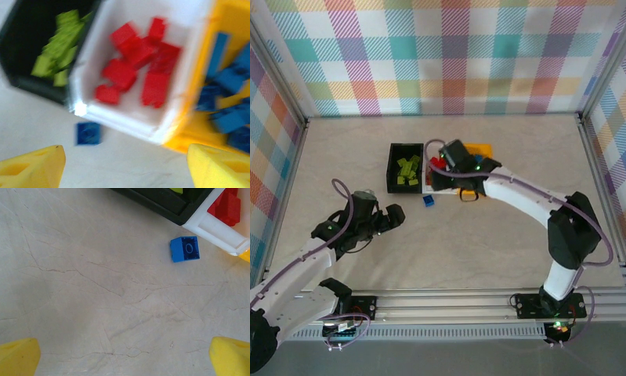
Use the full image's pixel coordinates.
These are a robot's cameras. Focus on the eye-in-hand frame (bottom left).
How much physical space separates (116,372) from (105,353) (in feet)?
0.090

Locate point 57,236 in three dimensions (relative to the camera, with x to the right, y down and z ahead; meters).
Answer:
(-0.069, -0.047, 0.173)

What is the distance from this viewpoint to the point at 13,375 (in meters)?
0.072

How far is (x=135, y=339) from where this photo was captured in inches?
8.27

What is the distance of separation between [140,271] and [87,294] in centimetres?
7.5

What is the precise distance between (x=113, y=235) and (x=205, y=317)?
0.193 metres

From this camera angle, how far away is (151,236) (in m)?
0.228

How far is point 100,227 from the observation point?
0.195 metres

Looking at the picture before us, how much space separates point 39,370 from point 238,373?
0.163m

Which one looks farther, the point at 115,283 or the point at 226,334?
the point at 226,334

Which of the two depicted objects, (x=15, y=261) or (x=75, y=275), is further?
(x=75, y=275)

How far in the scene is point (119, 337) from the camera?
200 mm

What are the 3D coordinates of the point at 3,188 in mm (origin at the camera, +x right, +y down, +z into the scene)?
(-111, -85, 152)

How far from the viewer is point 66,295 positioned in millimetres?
174

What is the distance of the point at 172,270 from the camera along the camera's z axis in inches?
9.55

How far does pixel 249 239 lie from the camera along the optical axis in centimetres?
25.0

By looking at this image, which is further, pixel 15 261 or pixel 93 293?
pixel 93 293
